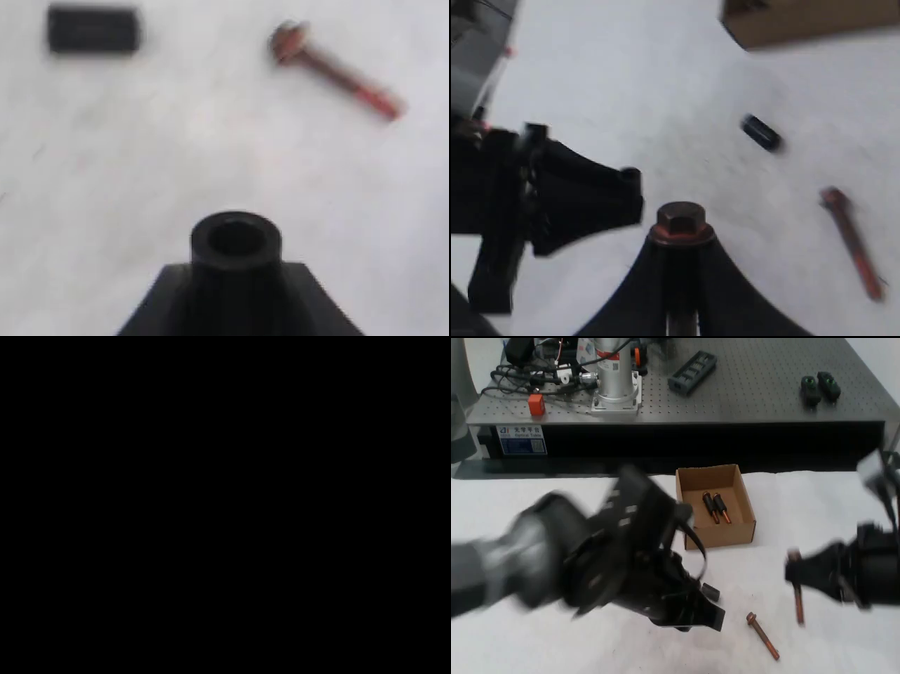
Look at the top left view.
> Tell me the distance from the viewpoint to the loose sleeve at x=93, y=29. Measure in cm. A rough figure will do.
27 cm or so.
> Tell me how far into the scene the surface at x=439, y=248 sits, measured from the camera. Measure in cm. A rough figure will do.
I'd estimate 32 cm.
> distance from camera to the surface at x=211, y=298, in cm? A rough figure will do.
Around 10 cm.
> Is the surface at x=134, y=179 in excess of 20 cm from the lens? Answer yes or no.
Yes
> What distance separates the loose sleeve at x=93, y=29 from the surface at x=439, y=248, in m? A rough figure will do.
roughly 0.23 m
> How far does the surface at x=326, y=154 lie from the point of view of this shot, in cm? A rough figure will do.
31 cm from the camera.
